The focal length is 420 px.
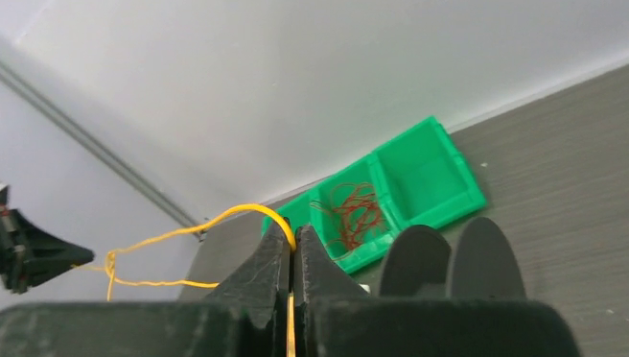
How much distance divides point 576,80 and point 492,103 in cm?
12.7

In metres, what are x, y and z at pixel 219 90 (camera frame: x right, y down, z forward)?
(-0.190, -0.175, 0.824)

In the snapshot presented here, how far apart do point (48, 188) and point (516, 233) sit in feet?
2.953

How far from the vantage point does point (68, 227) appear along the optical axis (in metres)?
0.880

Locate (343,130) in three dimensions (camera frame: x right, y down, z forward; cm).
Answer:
(5.8, -9.5, 83.7)

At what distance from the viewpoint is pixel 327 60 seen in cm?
73.6

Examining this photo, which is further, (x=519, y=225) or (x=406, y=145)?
(x=406, y=145)

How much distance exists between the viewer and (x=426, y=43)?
682mm

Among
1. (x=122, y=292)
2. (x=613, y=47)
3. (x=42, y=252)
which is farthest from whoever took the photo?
(x=122, y=292)

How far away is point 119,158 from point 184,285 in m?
0.354

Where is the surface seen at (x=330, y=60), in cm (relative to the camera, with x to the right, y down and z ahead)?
(2.8, -20.7, 73.5)

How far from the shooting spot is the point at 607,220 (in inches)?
18.92

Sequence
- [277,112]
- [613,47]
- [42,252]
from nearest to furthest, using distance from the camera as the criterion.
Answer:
[42,252] → [613,47] → [277,112]

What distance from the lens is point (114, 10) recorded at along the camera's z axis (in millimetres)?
741

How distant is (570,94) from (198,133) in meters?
0.705

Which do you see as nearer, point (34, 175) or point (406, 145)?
point (406, 145)

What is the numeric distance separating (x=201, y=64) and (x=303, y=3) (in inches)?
9.38

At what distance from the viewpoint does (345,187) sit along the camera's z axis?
0.746m

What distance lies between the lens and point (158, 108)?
887mm

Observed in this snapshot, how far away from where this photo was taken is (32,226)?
21.05 inches

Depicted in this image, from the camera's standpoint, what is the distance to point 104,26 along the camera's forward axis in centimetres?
76.9

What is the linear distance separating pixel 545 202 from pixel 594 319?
0.537 feet

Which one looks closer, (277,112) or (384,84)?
(384,84)
